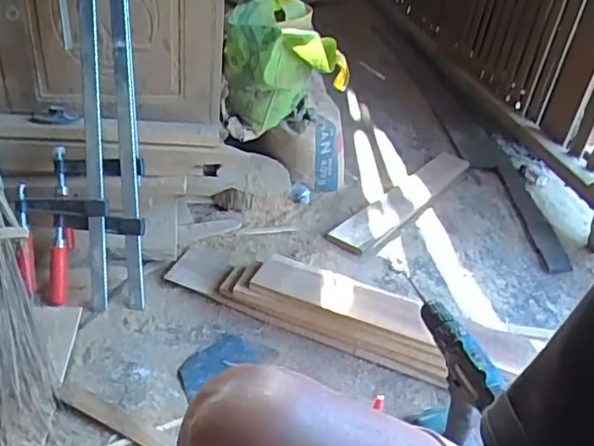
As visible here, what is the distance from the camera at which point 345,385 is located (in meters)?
0.952

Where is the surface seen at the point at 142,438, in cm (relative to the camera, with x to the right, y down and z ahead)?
(-22.3, 31.2, 84.0)

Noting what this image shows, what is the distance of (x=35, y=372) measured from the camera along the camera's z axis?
0.884 metres

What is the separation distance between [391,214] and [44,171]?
0.751 meters

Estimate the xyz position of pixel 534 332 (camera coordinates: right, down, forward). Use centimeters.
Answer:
(43.9, 20.3, 108.6)

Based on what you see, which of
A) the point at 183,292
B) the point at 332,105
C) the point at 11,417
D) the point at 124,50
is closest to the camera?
the point at 11,417

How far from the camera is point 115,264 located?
110.2cm

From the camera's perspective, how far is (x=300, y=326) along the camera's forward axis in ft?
3.351

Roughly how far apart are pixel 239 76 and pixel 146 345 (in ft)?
1.906

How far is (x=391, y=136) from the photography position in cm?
170.3

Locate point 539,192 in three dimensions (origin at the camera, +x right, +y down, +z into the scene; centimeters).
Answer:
(62.3, -8.0, 150.9)

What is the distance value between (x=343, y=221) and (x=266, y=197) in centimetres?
18.2

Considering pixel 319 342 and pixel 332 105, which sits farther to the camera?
pixel 332 105

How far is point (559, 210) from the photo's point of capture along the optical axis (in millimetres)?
1478

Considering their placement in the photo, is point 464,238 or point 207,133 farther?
point 464,238

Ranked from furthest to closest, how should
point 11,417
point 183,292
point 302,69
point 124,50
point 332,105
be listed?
point 332,105 > point 302,69 > point 183,292 > point 124,50 > point 11,417

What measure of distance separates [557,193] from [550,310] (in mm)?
449

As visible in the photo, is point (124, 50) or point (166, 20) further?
point (166, 20)

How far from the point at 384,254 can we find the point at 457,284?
162 mm

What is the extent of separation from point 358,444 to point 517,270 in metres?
0.996

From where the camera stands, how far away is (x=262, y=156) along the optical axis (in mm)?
1315

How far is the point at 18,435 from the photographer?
0.824 m

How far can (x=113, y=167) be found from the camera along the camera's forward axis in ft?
3.418
